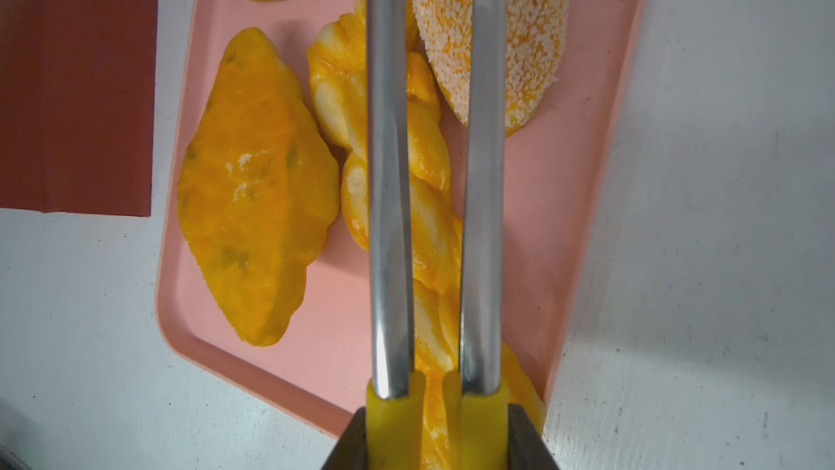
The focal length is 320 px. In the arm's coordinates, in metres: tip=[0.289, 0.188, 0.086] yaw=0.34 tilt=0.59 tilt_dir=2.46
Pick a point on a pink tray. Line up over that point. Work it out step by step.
Pink tray: pixel (308, 374)
Where the gripper would land: (429, 418)
Gap right in the image ≈ -0.098 m
Gap up in the image ≈ -0.027 m (as if seen from straight overhead; perspective puts the point's pixel above the landing spot)
Image right, in the arm's axes = (cos(yaw), sin(yaw)) = (cos(0.34), sin(0.34)) = (0.943, 0.333)
Image up, in the arm's axes = (-sin(yaw), cos(yaw)) = (-0.333, 0.943)
Move = gap right × image right + gap up × image up = -0.098 × (0.943, 0.333) + (-0.027) × (-0.333, 0.943) = (-0.083, -0.058) m
Target = tip + move = (0.289, 0.188) + (-0.083, -0.058) = (0.206, 0.130) m
Distance to move = √((-0.083)² + (-0.058)²) = 0.101 m
Lined up to begin with (within 0.02 m)? 0.101 ≥ 0.02, so no
